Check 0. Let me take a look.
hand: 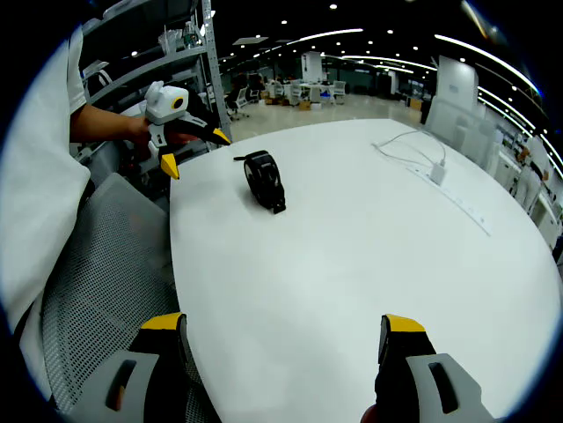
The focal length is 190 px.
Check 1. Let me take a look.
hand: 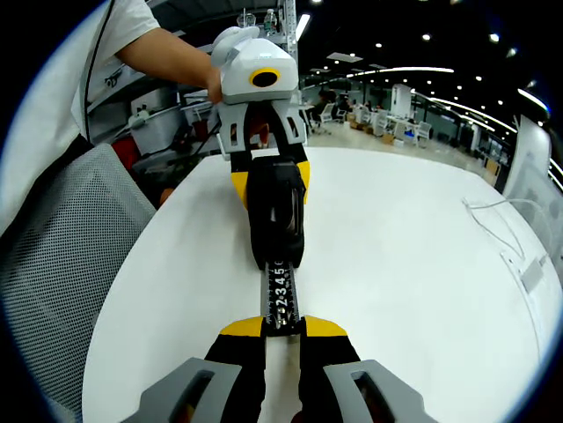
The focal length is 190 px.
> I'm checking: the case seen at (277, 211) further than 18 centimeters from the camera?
nope
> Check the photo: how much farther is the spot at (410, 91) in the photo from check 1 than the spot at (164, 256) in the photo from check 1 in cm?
304.0
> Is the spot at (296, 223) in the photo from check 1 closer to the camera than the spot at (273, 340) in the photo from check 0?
yep
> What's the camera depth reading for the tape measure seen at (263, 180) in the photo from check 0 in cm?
29.1
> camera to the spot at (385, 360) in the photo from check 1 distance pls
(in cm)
9.2
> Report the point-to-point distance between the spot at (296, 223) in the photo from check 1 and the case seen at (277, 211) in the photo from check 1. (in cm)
1.8
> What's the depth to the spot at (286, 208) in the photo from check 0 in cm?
31.4
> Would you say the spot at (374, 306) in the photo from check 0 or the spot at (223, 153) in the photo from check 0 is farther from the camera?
spot at (223, 153) in the photo from check 0
